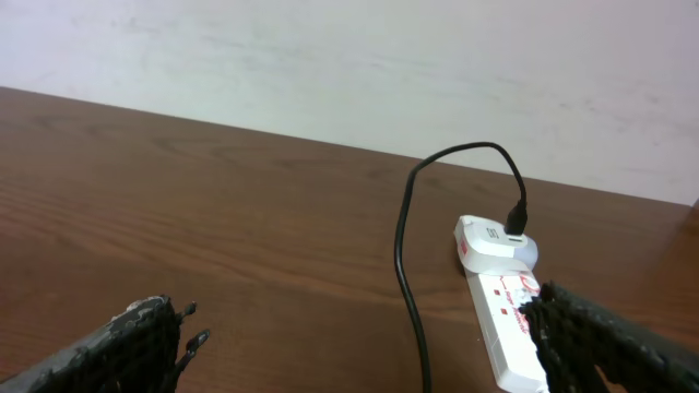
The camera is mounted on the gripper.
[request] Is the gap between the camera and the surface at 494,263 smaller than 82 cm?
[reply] yes
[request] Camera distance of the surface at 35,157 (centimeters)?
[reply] roughly 46.2 cm
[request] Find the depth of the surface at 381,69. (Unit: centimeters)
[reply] roughly 56.2 cm
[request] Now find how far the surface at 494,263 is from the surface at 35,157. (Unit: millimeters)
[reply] roughly 575 mm
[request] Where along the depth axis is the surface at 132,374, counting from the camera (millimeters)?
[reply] roughly 75 mm
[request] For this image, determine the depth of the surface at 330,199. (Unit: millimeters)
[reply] roughly 472 mm
